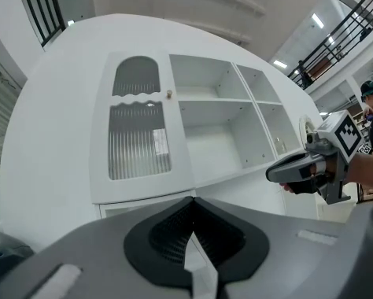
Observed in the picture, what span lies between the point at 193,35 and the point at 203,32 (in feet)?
0.83

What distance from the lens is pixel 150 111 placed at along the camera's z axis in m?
0.37

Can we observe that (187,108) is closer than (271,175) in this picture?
No

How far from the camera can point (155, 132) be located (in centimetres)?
35.7

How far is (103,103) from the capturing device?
1.126 feet

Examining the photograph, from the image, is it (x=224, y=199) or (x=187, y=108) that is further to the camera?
(x=224, y=199)

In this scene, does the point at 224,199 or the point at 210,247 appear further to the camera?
the point at 224,199

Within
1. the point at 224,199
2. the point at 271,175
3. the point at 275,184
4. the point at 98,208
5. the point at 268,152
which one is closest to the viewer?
the point at 271,175

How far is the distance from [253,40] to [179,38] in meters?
5.13

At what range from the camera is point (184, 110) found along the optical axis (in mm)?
495

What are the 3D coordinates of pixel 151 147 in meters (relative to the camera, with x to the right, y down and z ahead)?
(-0.104, -0.005, 0.344)

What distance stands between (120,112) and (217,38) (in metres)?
1.66

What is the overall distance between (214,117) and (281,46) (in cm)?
551.5

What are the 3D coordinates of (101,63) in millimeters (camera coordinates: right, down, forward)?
(-653, -637, 655)

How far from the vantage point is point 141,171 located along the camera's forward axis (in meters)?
0.32

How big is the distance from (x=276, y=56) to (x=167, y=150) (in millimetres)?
6204

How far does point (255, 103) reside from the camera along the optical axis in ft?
1.71

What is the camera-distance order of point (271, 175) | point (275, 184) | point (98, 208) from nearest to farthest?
1. point (271, 175)
2. point (98, 208)
3. point (275, 184)

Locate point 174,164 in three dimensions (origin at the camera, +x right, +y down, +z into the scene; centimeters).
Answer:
(-3.5, 4.2, 33.5)

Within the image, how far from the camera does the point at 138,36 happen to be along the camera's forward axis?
825 mm

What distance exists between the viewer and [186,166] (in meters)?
0.34

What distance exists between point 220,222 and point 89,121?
75.9 centimetres

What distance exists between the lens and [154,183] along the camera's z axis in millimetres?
311
